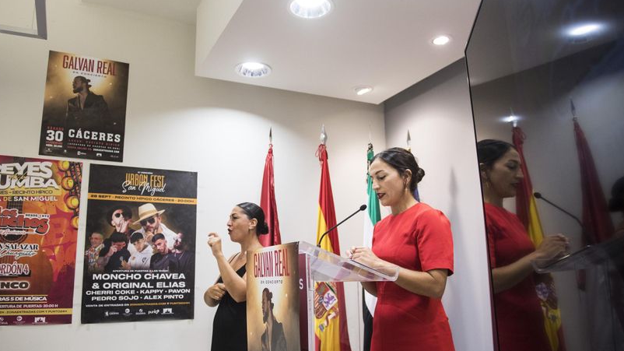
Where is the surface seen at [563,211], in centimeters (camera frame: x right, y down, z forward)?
(29, 4, 53)

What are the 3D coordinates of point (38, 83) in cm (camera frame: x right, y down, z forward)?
(-164, -55, 272)

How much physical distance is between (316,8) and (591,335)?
201 centimetres

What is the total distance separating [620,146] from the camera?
1.34ft

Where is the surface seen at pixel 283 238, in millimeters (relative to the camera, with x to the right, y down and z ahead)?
(-196, 435, 3150)

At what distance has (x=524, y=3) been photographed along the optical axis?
0.65 m

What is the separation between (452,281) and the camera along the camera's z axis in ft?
9.29

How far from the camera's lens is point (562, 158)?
53 cm

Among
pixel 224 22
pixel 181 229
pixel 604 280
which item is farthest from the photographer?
pixel 181 229

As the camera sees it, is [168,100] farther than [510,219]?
Yes

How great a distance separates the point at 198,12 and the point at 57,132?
1174 millimetres

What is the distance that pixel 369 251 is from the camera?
1.46m

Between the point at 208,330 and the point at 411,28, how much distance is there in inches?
83.5

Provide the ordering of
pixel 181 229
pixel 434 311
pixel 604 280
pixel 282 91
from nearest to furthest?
1. pixel 604 280
2. pixel 434 311
3. pixel 181 229
4. pixel 282 91

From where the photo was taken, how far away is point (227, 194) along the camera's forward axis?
3051 millimetres

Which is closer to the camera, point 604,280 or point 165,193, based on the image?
point 604,280

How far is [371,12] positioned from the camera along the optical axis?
7.27 ft

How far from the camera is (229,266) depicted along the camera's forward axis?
6.51 ft

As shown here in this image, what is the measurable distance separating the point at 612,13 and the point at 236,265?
80.8 inches

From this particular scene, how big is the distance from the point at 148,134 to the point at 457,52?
6.48 ft

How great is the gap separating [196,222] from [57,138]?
0.96 m

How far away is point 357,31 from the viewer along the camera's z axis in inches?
94.6

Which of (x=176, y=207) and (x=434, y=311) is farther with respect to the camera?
(x=176, y=207)
